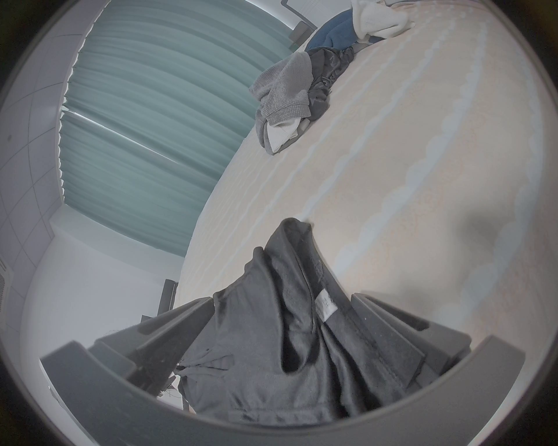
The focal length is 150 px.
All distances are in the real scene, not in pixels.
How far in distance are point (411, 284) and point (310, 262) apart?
82 millimetres

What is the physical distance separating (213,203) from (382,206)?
900 millimetres

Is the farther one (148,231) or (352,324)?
(148,231)

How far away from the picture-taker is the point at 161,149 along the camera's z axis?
4.005 ft

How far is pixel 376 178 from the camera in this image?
111mm

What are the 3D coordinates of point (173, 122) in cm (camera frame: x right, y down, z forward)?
(-100.7, -97.0, 109.1)

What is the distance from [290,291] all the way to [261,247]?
6.8cm

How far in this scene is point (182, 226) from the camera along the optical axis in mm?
1927

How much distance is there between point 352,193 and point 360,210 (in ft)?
0.067

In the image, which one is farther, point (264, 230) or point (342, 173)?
point (264, 230)

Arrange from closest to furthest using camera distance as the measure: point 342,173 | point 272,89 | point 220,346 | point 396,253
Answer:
point 396,253 → point 342,173 → point 220,346 → point 272,89

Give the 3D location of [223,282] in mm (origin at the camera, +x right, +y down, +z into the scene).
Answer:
(-111, 118, 283)

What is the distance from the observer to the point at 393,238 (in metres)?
0.087

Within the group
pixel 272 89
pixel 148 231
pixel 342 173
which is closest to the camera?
pixel 342 173

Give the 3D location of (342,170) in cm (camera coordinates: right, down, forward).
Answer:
(6.7, -5.5, 14.7)

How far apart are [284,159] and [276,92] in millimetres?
126

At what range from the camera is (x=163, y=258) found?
2.083 m

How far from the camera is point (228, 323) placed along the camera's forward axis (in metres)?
0.182

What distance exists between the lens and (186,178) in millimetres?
1506

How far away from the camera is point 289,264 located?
0.131m

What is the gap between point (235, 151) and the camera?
1.429m

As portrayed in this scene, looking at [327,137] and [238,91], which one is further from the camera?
[238,91]

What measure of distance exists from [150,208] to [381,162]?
235.1 cm
